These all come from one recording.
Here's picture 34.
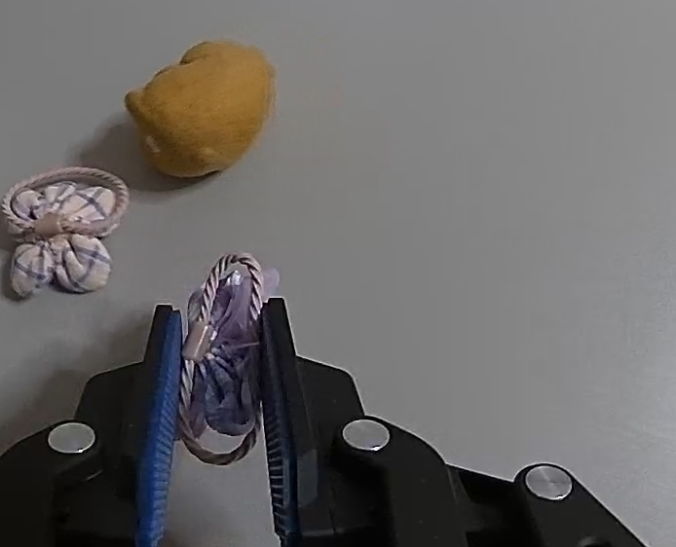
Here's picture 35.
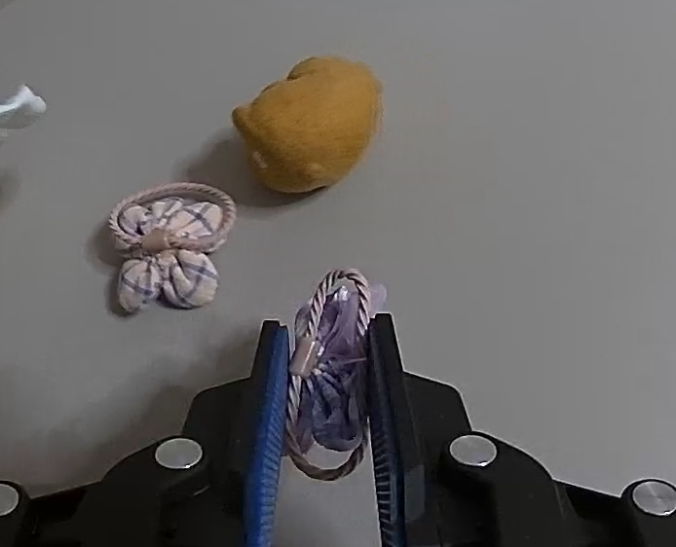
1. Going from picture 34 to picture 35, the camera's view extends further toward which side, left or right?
left
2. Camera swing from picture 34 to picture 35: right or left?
left
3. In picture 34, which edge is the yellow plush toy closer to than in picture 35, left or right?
left
